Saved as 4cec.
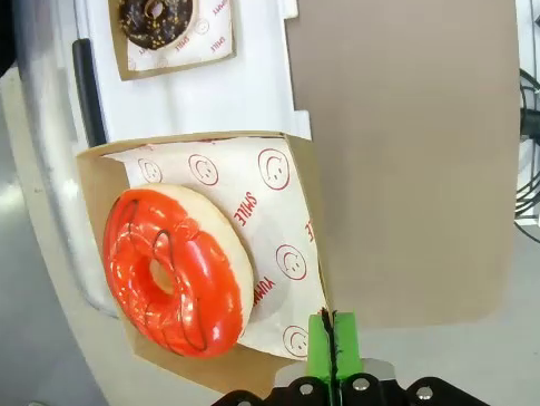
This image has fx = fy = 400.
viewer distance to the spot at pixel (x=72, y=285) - 1.79 metres.
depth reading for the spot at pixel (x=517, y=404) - 1.46 metres.
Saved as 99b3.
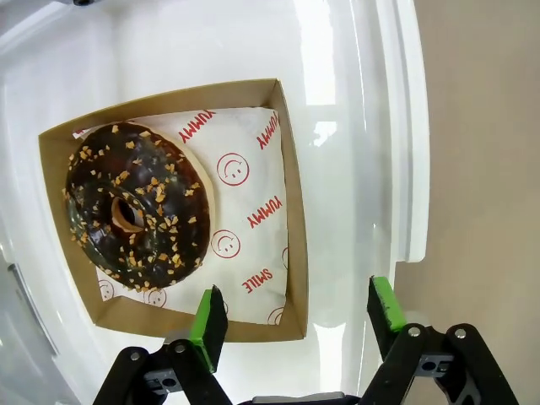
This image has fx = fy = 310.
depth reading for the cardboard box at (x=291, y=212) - 0.16 metres.
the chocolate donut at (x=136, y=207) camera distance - 0.14 metres.
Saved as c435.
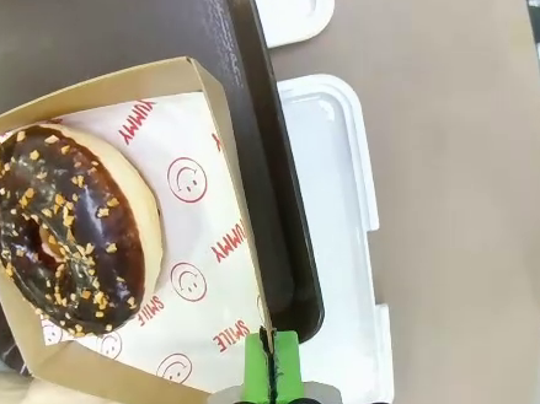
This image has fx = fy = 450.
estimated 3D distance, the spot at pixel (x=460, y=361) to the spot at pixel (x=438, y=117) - 0.34 metres.
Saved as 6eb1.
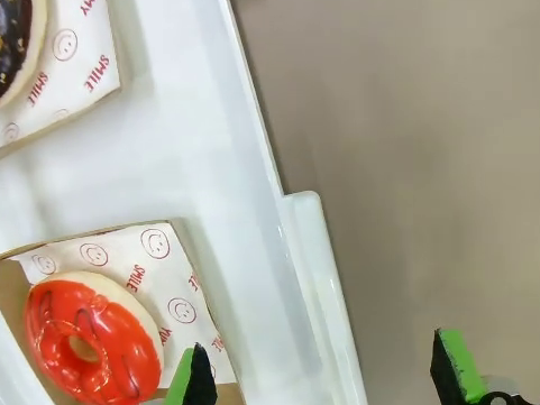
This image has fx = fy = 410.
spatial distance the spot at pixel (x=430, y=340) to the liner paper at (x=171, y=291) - 0.15 metres.
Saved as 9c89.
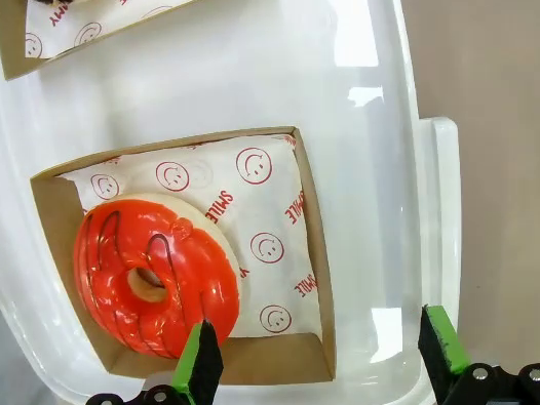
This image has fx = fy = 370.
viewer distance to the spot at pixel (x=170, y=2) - 0.15 metres.
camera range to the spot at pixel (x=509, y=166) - 0.16 metres.
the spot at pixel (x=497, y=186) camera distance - 0.17 metres.
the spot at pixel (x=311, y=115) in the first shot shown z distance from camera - 0.44 metres.
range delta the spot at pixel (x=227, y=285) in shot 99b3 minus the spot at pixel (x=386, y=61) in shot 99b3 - 0.06 metres.
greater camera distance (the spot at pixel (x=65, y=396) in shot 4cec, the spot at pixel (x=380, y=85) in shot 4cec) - The spot at pixel (x=65, y=396) in shot 4cec.
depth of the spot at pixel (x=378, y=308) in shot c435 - 0.53 metres.
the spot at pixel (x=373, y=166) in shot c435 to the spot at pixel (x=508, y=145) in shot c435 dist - 0.18 metres.
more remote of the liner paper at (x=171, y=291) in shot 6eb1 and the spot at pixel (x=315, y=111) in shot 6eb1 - The liner paper at (x=171, y=291) in shot 6eb1.
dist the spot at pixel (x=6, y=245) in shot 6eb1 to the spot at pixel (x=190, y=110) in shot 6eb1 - 0.16 metres.
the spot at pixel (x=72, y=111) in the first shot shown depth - 0.29 metres.
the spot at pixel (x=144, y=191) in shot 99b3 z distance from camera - 0.13 metres.
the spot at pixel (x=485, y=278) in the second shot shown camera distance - 0.17 metres.
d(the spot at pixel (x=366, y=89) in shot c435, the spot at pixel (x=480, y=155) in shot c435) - 0.16 metres.
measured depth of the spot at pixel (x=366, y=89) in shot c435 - 0.49 metres.
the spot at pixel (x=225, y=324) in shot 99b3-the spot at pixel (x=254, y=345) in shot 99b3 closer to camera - The spot at pixel (x=225, y=324) in shot 99b3.
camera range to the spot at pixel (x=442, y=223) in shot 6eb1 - 0.20 metres.
